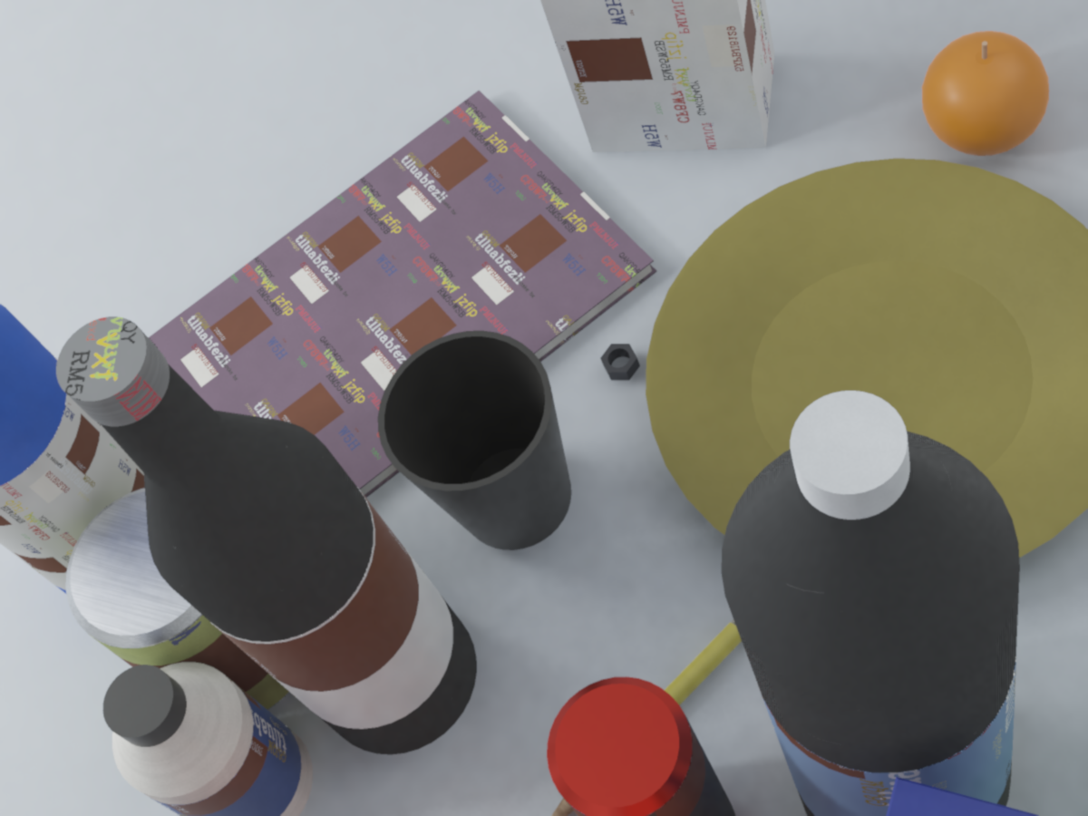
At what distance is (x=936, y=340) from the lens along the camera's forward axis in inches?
30.85

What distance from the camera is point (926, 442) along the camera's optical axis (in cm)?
49.2

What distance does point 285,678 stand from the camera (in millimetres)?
669

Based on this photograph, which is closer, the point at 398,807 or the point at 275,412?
the point at 398,807

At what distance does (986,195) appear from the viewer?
79.7 cm

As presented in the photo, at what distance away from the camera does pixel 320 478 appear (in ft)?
1.97

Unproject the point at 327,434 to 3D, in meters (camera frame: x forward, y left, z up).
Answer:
(0.829, 0.108, -0.013)

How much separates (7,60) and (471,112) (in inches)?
12.51

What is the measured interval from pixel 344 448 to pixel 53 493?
15.9 centimetres

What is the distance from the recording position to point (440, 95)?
3.049ft

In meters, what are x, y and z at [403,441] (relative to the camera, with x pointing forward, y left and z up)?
(0.743, 0.063, -0.015)

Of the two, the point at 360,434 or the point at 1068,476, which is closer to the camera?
the point at 1068,476

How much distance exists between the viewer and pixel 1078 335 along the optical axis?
759 mm

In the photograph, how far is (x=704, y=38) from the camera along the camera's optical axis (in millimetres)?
790

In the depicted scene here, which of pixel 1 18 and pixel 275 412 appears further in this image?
pixel 1 18

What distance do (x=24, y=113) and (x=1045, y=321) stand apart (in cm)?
60.4

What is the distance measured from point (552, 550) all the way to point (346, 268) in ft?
0.65

